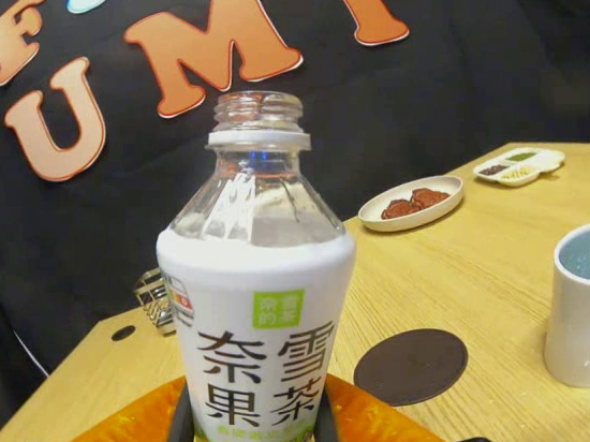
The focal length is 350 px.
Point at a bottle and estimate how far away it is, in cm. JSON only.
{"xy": [257, 244], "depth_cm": 8.5}
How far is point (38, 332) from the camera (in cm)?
76.4
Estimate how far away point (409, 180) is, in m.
0.721
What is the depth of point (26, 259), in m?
0.742
